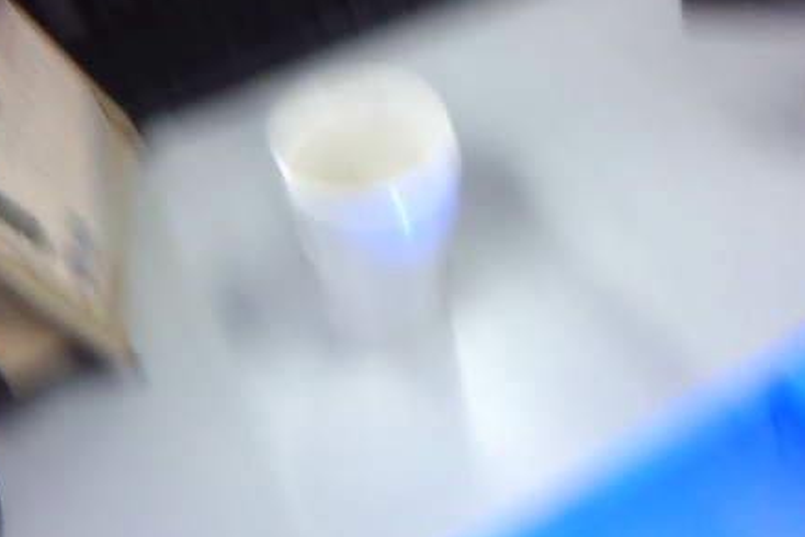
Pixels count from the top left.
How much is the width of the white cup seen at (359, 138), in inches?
3 inches
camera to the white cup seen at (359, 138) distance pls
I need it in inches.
16 inches
